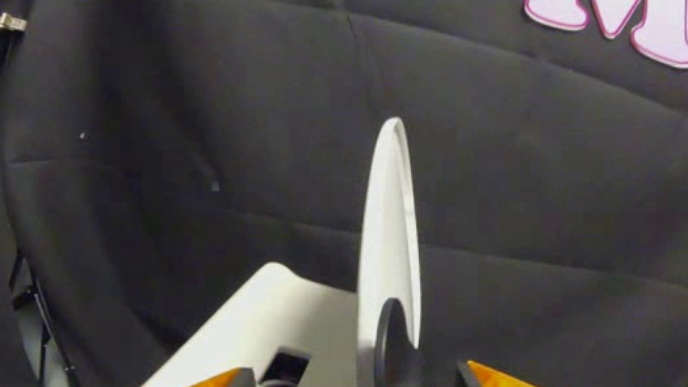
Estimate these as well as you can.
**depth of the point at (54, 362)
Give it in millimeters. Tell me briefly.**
The z-distance from the camera to the point at (54, 362) is 827 mm.

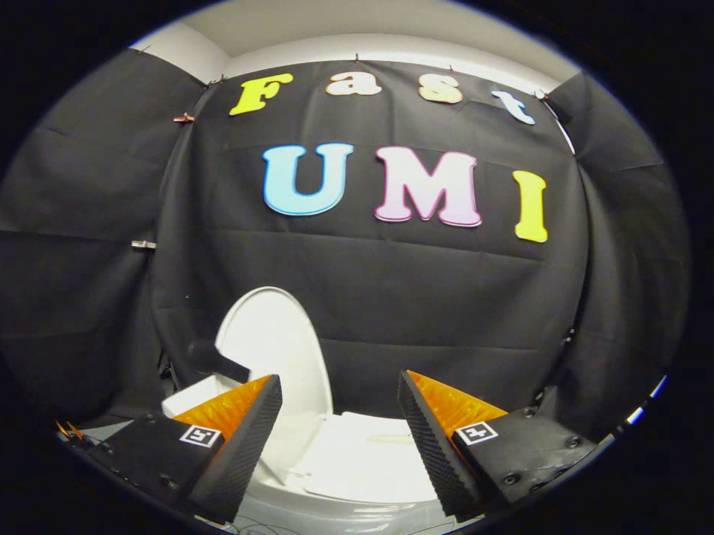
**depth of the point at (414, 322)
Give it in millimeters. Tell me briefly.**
The z-distance from the camera to the point at (414, 322) is 749 mm.

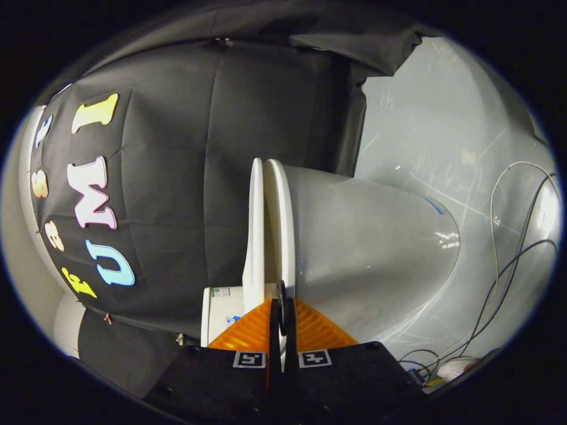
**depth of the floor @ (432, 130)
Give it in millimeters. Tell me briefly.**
The z-distance from the camera to the floor @ (432, 130) is 276 mm.

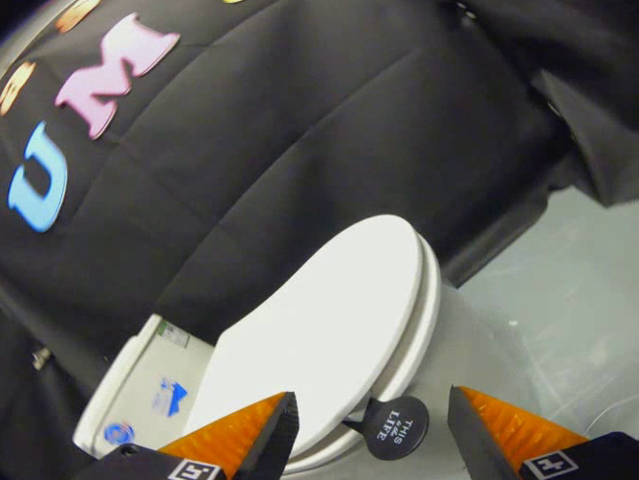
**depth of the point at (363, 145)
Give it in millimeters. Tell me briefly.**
The z-distance from the camera to the point at (363, 145) is 650 mm.

